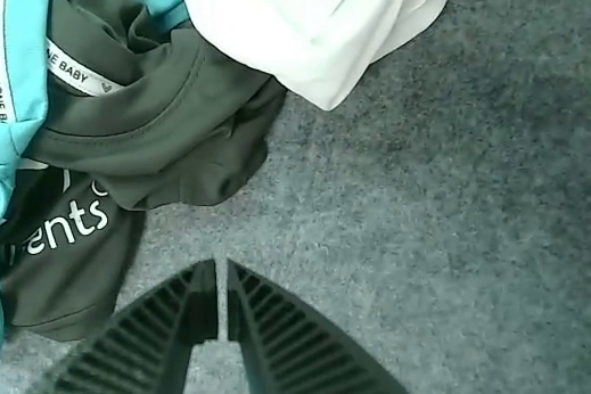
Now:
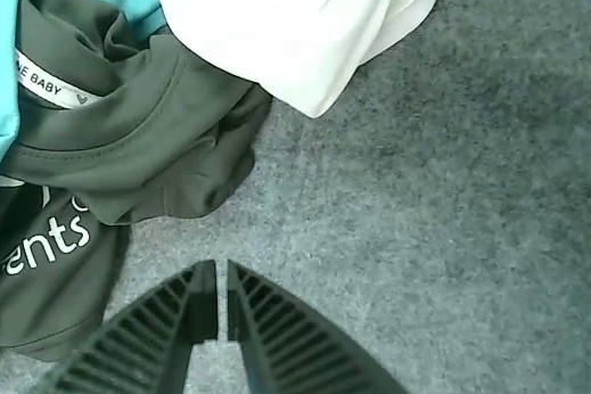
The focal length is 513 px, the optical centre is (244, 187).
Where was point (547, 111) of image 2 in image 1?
[549, 111]
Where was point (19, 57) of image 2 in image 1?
[50, 45]
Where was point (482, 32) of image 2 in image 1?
[489, 34]
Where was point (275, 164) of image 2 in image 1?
[286, 156]
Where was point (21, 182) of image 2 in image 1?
[45, 165]
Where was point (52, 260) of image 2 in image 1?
[72, 241]
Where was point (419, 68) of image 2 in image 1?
[428, 68]
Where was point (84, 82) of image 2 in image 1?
[109, 71]
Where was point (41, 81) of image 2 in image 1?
[69, 69]
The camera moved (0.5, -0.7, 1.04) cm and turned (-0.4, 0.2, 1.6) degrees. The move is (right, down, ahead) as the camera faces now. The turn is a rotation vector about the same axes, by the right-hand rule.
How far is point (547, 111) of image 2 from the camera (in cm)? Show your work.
Same point in image 1: (549, 111)
Lens distortion: small
Corrected for the turn = (549, 111) rotated by (0.4, -0.2, -1.6) degrees = (545, 99)
Disparity in y = 99 - 111 = -12 px
Pixels from centre = 99 - 187 = -88 px
Depth = (focal length · move down - pixels from centre · move ahead) / disparity = (513 · (-0.7) - (-88) · 1.04) / (-12) = (-359.1 - (-91.52)) / (-12) = -267.58 / (-12) = 22.3 cm
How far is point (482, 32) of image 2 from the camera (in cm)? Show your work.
Same point in image 1: (489, 34)
Lens distortion: small
Corrected for the turn = (489, 34) rotated by (0.4, -0.2, -1.6) degrees = (483, 24)
Disparity in y = 24 - 32 = -8 px, too small to triangulate
Depth by eye ≈ 23.2 cm
